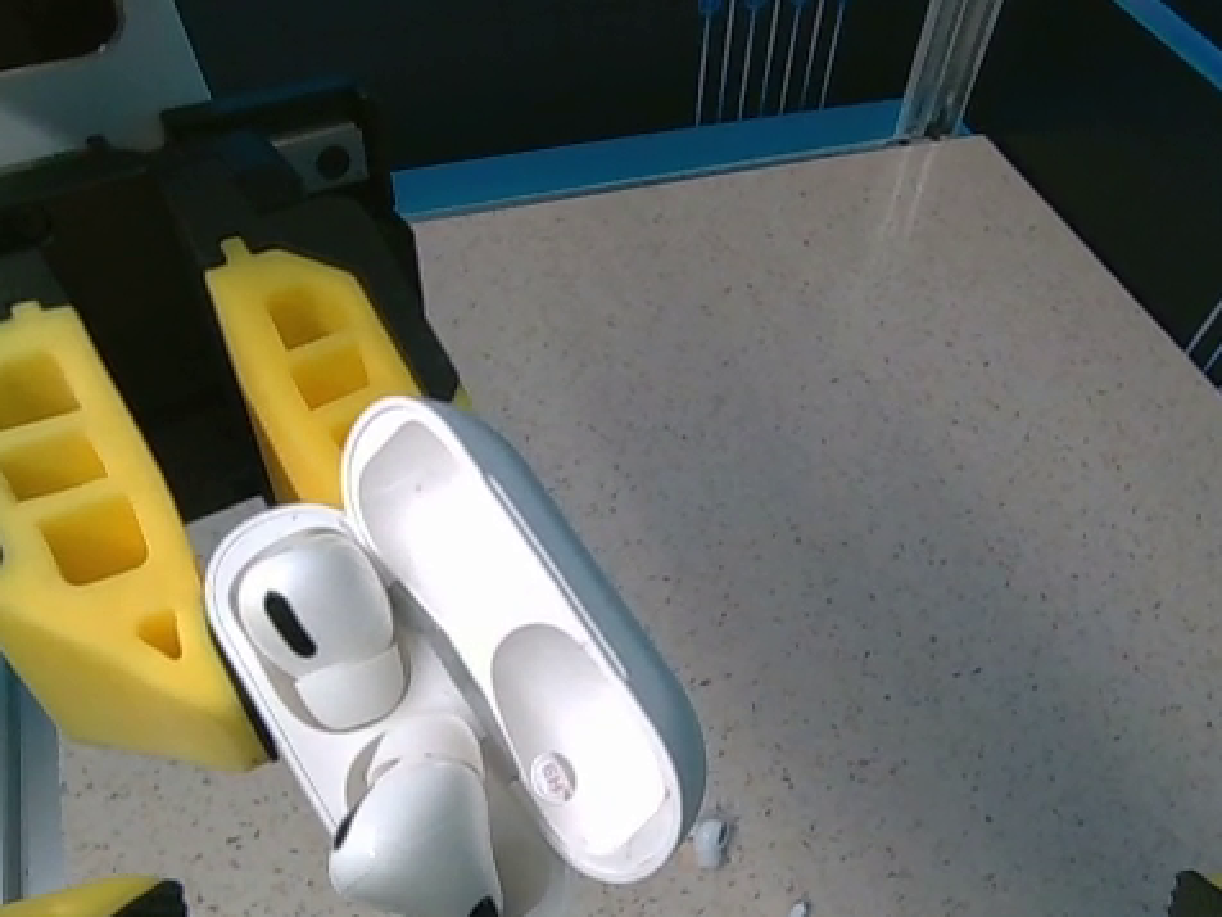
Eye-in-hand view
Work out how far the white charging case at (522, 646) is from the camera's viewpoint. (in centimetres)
10.8 centimetres from the camera.

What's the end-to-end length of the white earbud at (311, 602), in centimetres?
I'd guess 2.1 centimetres.

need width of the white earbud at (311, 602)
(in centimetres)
Probably around 1.5 centimetres.

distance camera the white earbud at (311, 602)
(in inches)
The white earbud at (311, 602) sits about 4.2 inches away.

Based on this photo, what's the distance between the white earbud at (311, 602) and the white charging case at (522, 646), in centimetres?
approx 2.3 centimetres

